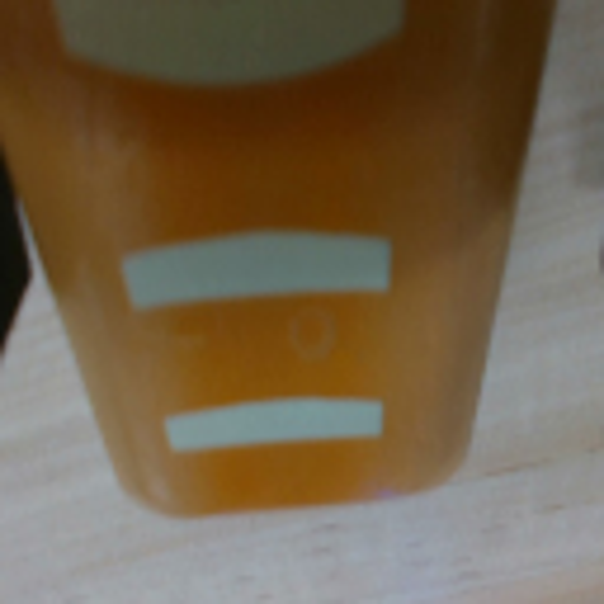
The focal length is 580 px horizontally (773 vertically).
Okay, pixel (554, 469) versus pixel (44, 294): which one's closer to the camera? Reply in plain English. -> Measured from the camera, the closer of pixel (554, 469) and pixel (44, 294) is pixel (44, 294).
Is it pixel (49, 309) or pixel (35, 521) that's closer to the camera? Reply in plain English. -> Of pixel (49, 309) and pixel (35, 521), the one in front from the camera's view is pixel (49, 309).
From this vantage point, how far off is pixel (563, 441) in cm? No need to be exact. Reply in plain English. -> Looking through the camera, pixel (563, 441) is about 11 cm away.
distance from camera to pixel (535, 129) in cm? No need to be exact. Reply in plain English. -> The distance from the camera to pixel (535, 129) is 7 cm.
